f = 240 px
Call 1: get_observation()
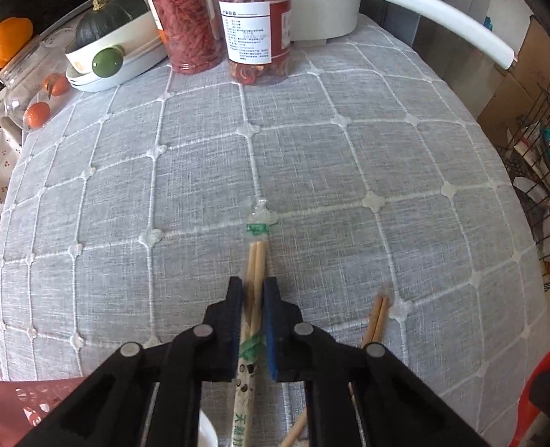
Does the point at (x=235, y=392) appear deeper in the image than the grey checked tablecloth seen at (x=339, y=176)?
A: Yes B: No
B
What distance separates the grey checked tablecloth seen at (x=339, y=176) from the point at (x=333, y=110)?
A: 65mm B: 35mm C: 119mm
A
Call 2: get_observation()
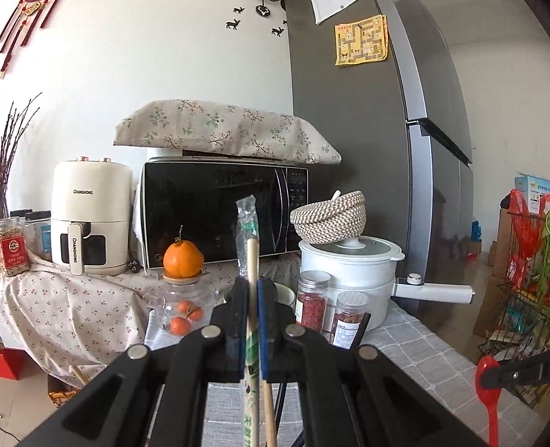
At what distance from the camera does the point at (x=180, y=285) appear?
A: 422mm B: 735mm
A
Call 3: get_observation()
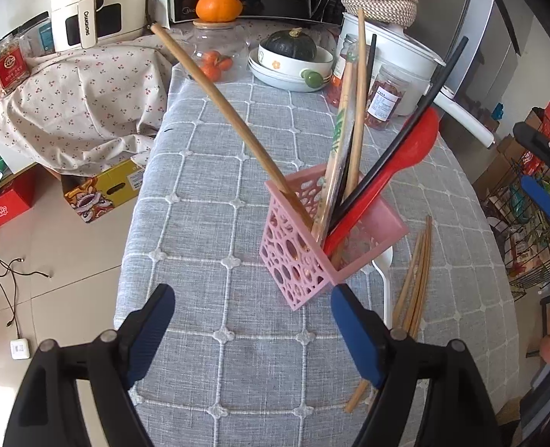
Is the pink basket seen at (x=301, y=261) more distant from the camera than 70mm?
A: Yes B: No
A
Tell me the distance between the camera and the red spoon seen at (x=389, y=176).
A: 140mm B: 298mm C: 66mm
A
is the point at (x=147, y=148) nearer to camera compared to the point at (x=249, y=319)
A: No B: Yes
A
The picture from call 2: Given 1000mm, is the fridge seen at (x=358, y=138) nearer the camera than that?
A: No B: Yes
B
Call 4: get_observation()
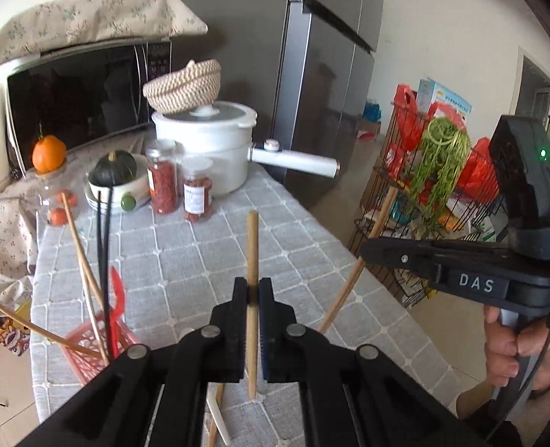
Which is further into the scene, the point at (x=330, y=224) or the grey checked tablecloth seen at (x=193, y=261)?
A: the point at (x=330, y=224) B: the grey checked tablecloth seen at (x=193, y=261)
A
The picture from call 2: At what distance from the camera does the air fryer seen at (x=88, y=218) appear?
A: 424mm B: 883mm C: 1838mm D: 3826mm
A
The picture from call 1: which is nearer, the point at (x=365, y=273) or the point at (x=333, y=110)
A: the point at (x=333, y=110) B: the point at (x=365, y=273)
B
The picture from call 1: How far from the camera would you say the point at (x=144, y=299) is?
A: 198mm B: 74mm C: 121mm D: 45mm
C
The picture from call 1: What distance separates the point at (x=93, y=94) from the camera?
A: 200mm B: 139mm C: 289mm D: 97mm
A
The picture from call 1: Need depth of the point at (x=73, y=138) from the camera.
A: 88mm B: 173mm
B
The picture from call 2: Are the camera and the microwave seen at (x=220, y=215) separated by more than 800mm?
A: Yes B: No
B
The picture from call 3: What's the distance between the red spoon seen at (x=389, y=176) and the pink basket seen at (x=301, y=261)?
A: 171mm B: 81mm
B
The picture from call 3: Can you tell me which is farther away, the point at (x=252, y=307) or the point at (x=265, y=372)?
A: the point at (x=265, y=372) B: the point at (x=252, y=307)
B
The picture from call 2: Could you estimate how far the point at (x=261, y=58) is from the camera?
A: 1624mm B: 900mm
B
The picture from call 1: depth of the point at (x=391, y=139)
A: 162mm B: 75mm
A
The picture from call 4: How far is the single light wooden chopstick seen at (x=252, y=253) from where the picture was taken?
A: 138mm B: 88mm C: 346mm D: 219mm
A
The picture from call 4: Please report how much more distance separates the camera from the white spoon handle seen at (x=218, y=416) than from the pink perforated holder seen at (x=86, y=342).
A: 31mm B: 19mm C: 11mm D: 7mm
A
